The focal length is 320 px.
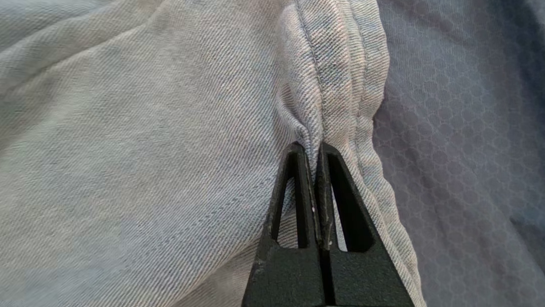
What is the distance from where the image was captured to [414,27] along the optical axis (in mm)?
178

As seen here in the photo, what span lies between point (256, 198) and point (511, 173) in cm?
13.9

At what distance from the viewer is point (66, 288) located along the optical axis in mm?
140

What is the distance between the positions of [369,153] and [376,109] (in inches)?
0.88

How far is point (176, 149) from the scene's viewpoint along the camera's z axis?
155 mm

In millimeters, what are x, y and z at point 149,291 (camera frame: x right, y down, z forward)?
(-51, 57, 132)

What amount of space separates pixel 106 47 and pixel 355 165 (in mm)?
136

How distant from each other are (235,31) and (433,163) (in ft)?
0.409

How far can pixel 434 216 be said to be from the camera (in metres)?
0.166

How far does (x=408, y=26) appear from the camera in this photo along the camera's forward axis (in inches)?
7.01

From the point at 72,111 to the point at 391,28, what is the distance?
0.173m

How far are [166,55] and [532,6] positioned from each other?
201 mm

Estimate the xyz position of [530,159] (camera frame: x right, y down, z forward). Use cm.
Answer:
(13.8, 0.3, 16.4)

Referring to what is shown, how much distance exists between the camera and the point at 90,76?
16.2 centimetres

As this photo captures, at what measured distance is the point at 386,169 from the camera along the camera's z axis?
0.164 m

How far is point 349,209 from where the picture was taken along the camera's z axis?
3.95 inches

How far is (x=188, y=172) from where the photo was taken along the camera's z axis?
153 mm

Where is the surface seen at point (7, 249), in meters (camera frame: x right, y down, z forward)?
(-0.122, 0.044, 0.149)
